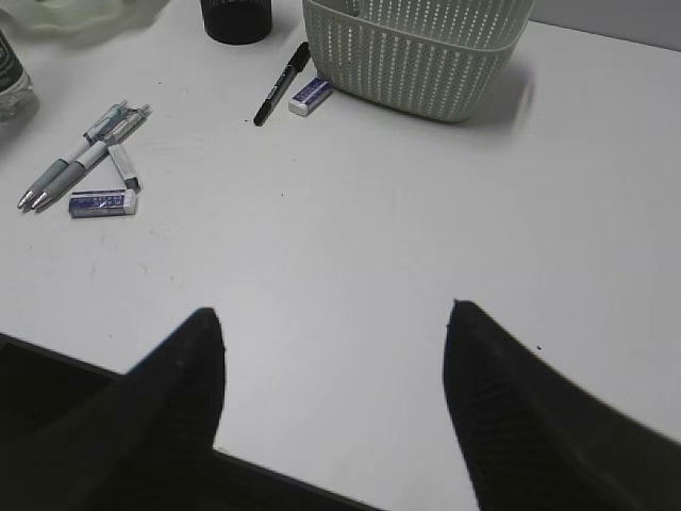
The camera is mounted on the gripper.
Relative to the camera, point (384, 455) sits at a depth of 32 centimetres.
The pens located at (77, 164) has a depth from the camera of 45 centimetres.
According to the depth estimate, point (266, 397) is 34 centimetres from the camera.
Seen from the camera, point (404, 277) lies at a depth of 40 centimetres.
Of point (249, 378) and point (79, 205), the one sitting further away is point (79, 205).
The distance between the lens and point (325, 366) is 36 centimetres.
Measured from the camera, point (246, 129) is 50 centimetres away.
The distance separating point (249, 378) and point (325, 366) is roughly 5 centimetres.
